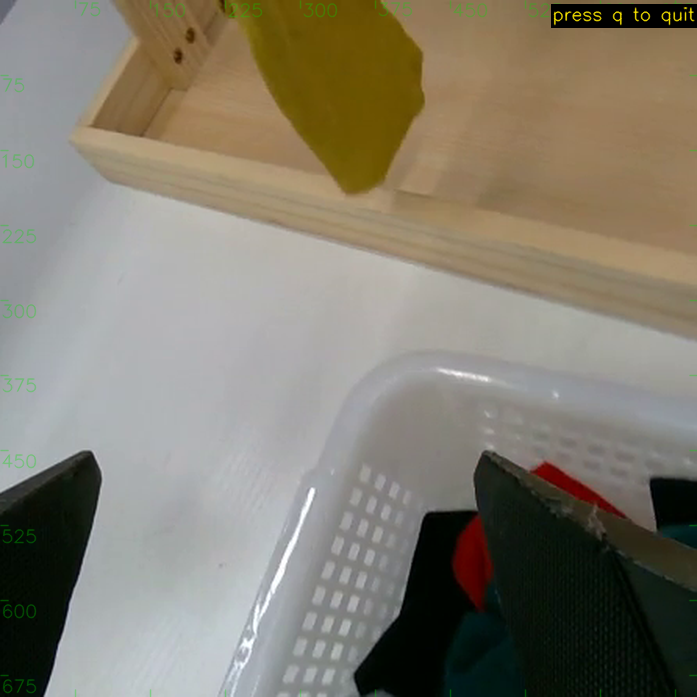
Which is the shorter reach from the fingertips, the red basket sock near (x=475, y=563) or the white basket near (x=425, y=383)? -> the white basket
